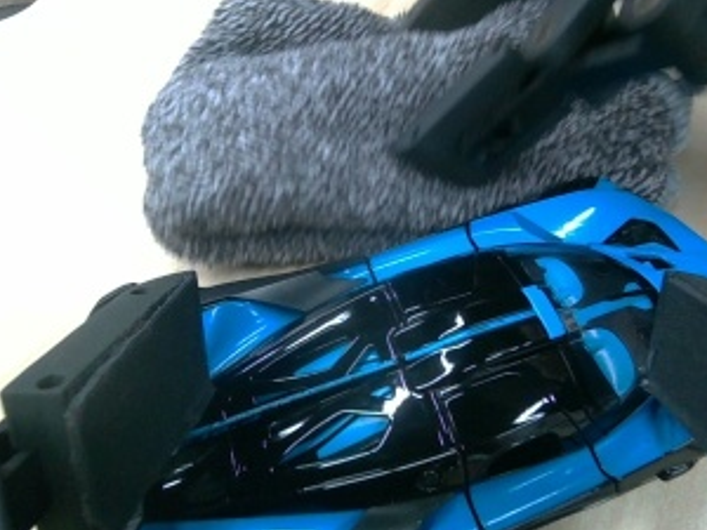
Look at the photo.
### Quick one: depth of the spot at (606, 521)? Answer in cm. Number only.
10.6

### Which one is farther, camera-wise: the spot at (430, 406) or the grey knitted sock located at (291, 159)?
grey knitted sock located at (291, 159)

### Do you think the spot at (227, 227) or the spot at (498, 286) is closer to the camera?
spot at (498, 286)

